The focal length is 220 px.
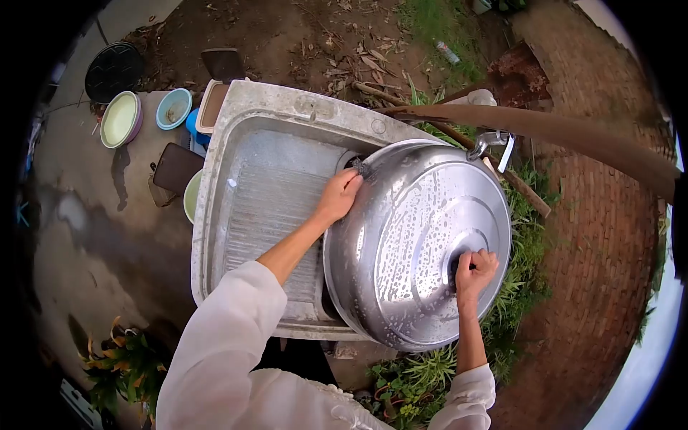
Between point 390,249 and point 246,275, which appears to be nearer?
point 246,275

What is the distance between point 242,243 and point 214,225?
79mm

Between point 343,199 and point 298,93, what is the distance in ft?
0.850

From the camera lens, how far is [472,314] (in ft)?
1.195

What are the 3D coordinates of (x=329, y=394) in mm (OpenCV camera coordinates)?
(-34, 241, 253)

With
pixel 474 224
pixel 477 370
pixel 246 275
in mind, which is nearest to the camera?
pixel 246 275

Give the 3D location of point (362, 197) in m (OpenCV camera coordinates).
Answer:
(0.017, -0.058, 0.408)

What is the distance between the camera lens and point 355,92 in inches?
51.03

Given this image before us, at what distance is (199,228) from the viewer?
0.378 meters

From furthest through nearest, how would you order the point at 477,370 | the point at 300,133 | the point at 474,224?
1. the point at 300,133
2. the point at 474,224
3. the point at 477,370

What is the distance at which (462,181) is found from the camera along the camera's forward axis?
0.422 meters

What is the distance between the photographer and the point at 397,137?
488 mm

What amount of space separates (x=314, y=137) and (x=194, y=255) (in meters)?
0.389

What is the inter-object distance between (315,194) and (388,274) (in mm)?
264

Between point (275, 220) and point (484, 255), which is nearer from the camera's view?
point (484, 255)

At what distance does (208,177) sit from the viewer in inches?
14.69

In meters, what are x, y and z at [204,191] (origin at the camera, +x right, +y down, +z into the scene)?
(-0.303, -0.076, 0.374)

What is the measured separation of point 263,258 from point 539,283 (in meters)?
1.870

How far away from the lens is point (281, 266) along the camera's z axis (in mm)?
334

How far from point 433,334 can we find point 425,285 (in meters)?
0.155

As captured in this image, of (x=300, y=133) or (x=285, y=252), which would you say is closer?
(x=285, y=252)

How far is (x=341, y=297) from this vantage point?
464mm

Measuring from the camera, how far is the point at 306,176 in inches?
20.50
